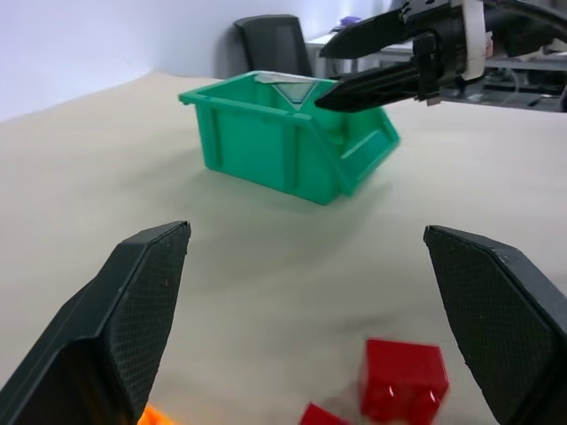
Please estimate how far the red brick @ 404,382 lies from point 522,330.

9.1 cm.

Which object, the red brick @ 404,382 or point 241,50, has more distance to the camera?

Point 241,50.

Need depth of point 101,299 from the camera.

6.1 cm.

How far is point 101,299 from point 283,165?

26.4 cm.

